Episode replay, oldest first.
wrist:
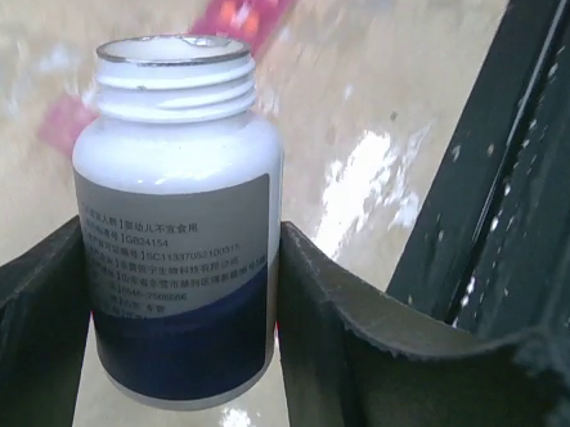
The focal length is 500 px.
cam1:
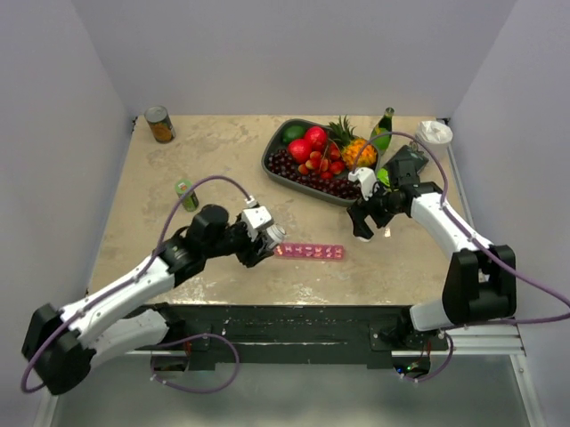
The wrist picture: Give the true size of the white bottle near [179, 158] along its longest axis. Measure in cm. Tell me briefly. A ruler laid along the white bottle near [179, 158] would read about 8.8 centimeters.
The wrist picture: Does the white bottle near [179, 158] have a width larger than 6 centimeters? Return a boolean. false
